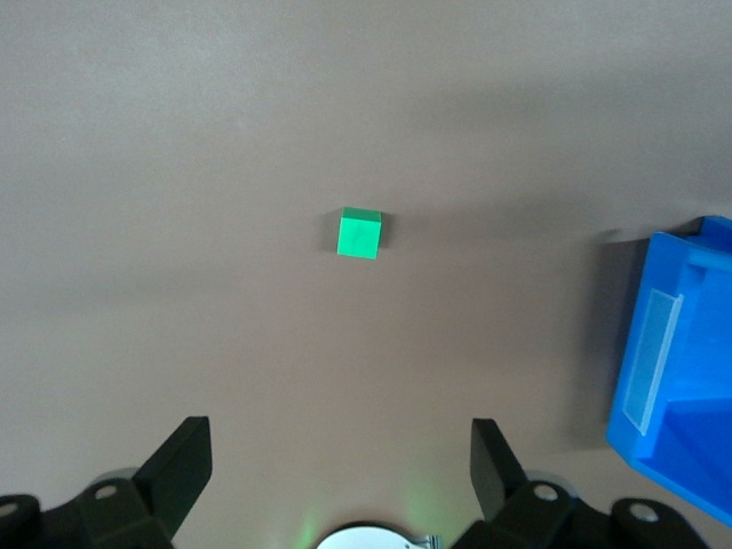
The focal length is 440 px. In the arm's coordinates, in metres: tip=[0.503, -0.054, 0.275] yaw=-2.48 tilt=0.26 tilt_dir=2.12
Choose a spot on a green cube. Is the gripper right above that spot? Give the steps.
Green cube: pixel (359, 233)
Spot straight below the gripper: (365, 254)
Error right in the image ≈ -0.005 m
Error up in the image ≈ 0.019 m
Image right, in the arm's axes = (cos(yaw), sin(yaw)) = (cos(-2.48), sin(-2.48)) = (-0.789, -0.614)
Image up, in the arm's axes = (-sin(yaw), cos(yaw)) = (0.614, -0.789)
Move = error right × image right + error up × image up = -0.005 × (-0.789, -0.614) + 0.019 × (0.614, -0.789) = (0.016, -0.012) m
Target = tip + move = (0.503, -0.054) + (0.016, -0.012) = (0.519, -0.066) m
Length of the move = √(0.016² + (-0.012)²) = 0.02000 m
Lined up (within 0.02 m)? 0.02000 ≥ 0.02, so no
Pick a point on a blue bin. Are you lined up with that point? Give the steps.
Blue bin: pixel (675, 303)
Spot straight below the gripper: (365, 254)
Error right in the image ≈ 0.263 m
Error up in the image ≈ -0.036 m
Image right, in the arm's axes = (cos(yaw), sin(yaw)) = (cos(-2.48), sin(-2.48)) = (-0.789, -0.614)
Image up, in the arm's axes = (-sin(yaw), cos(yaw)) = (0.614, -0.789)
Move = error right × image right + error up × image up = 0.263 × (-0.789, -0.614) + (-0.036) × (0.614, -0.789) = (-0.230, -0.133) m
Target = tip + move = (0.503, -0.054) + (-0.230, -0.133) = (0.273, -0.187) m
Length of the move = √((-0.230)² + (-0.133)²) = 0.266 m
Lined up (within 0.02 m)? 0.266 ≥ 0.02, so no
